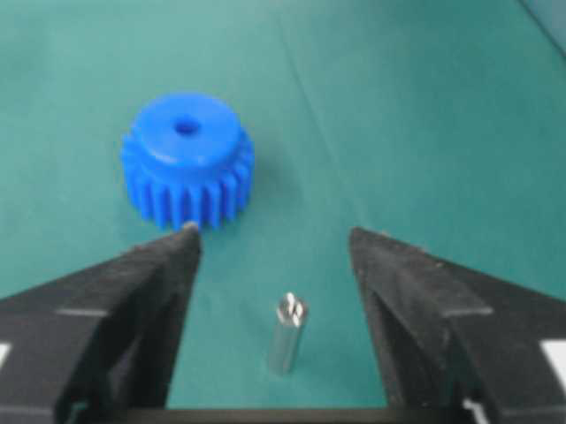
gear pixel:
x=187, y=162
